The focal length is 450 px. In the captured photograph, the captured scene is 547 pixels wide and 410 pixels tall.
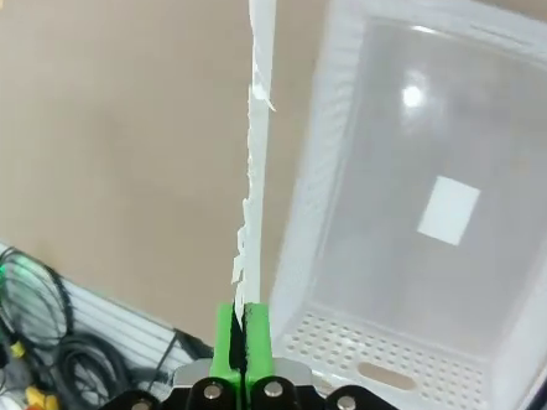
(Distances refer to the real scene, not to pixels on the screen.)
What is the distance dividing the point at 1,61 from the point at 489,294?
0.61 meters

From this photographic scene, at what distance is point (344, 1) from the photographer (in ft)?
0.84

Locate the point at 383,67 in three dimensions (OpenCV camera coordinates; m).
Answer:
(0.084, -0.105, 0.328)

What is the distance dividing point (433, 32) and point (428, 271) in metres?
0.19

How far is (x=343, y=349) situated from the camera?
14.59 inches

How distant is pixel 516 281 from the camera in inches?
13.20

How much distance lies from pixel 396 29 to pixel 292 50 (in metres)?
0.09

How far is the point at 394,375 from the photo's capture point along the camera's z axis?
0.35m

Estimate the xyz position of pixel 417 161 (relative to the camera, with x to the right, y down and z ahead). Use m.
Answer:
(0.113, -0.034, 0.340)

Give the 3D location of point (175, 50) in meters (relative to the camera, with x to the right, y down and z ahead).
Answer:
(-0.089, -0.142, 0.391)

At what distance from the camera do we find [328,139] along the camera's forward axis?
326 mm

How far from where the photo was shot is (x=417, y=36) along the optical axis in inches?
12.23

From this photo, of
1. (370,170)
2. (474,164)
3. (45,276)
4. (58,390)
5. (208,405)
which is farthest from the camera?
(58,390)

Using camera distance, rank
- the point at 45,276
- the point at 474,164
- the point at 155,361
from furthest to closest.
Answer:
the point at 45,276
the point at 155,361
the point at 474,164

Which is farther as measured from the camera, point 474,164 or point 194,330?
point 194,330

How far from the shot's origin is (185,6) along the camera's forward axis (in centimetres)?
37.4

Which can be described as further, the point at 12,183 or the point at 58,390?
the point at 58,390

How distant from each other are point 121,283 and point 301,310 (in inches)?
9.07

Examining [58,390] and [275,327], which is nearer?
[275,327]

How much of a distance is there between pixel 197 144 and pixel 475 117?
0.25m

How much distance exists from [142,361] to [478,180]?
662 millimetres

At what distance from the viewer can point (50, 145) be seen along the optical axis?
1.612ft

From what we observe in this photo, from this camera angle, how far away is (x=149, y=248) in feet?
1.57
